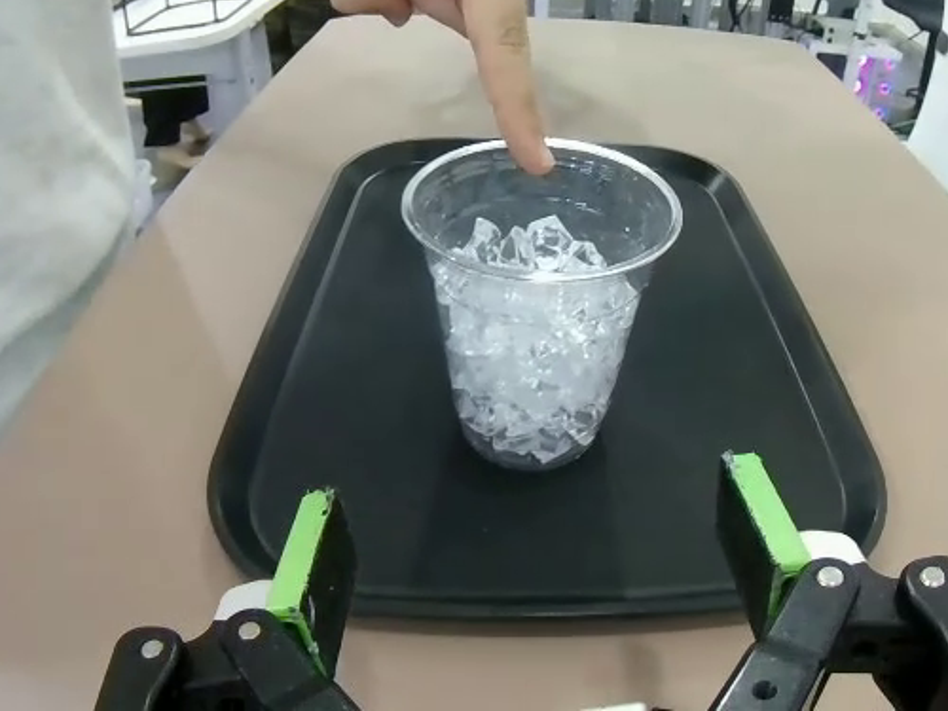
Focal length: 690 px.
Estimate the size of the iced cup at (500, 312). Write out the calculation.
Real size ≈ 11.4 cm
Edge pixels: (459, 416), (570, 141)
Size in pixels = sqrt((570 - 459)^2 + (416 - 141)^2) = 297 px
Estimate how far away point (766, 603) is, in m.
0.10
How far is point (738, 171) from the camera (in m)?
0.49
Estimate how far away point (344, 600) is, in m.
0.12
